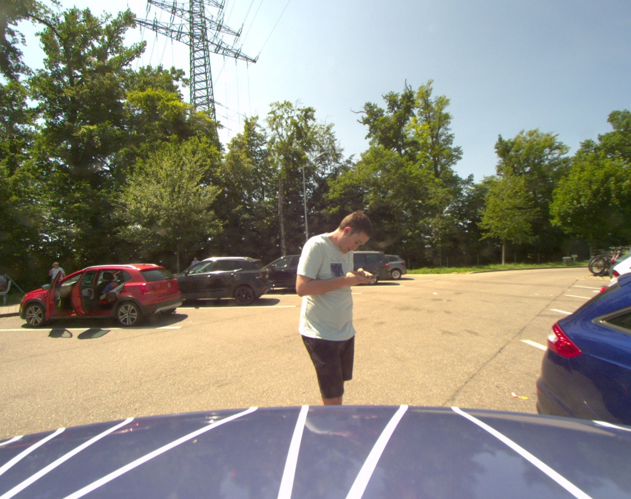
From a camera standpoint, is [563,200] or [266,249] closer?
[266,249]

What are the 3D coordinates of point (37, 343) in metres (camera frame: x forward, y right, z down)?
(6.03, -6.02, 2.02)

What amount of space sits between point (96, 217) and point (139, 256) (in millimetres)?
3659

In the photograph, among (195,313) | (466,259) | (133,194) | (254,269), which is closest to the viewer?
(195,313)

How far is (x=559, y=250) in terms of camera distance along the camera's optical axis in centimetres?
3956

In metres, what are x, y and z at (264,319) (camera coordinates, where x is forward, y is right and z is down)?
(7.82, -1.40, 1.89)

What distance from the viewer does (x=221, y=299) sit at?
9.35m

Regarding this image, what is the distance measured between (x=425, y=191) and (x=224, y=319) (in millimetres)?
25943

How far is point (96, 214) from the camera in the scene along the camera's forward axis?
19.3m

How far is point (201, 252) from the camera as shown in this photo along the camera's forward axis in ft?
70.6

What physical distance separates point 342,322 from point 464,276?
20.0 m

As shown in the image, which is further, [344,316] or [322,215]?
[322,215]

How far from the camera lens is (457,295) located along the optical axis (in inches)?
444

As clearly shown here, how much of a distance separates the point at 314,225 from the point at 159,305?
21.7m

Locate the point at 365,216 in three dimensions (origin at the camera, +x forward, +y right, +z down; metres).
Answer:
(27.56, 4.62, -3.01)

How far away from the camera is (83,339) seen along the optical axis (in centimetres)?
626

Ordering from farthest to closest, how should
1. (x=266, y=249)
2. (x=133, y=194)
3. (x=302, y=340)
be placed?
(x=266, y=249), (x=133, y=194), (x=302, y=340)

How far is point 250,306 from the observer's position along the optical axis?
9.34m

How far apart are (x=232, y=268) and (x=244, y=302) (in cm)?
120

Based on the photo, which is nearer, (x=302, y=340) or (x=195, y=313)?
(x=302, y=340)

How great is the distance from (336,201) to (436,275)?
35.5ft

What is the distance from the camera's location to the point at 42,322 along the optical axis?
679cm

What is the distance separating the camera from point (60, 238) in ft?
64.3
